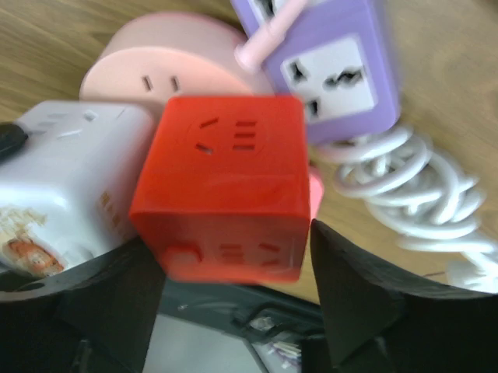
Input: If the arm swaps the places of the red cube socket and the purple power strip, which way does the purple power strip travel in the image, right or left?
A) right
B) left
Output: B
Input: In a mirror-image copy of the picture, is the red cube socket farther right than the purple power strip?
A) yes
B) no
Output: A
